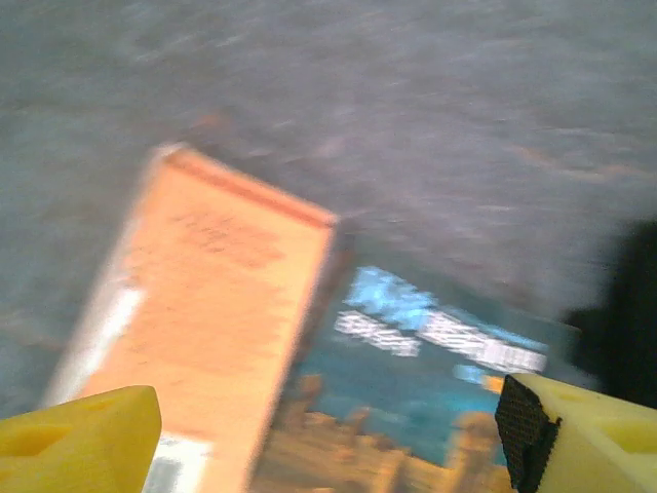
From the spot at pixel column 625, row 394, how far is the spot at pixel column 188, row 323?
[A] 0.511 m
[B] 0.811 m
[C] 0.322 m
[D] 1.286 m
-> C
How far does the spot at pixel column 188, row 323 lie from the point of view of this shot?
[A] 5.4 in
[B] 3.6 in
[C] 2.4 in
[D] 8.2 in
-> D
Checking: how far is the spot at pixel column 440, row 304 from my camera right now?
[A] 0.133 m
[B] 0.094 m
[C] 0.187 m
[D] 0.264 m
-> D
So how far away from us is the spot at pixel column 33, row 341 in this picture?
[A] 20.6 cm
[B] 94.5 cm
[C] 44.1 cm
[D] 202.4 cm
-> A
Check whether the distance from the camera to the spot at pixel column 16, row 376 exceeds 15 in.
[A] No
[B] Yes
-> A
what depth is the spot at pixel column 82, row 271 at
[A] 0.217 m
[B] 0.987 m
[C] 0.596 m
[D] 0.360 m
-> A
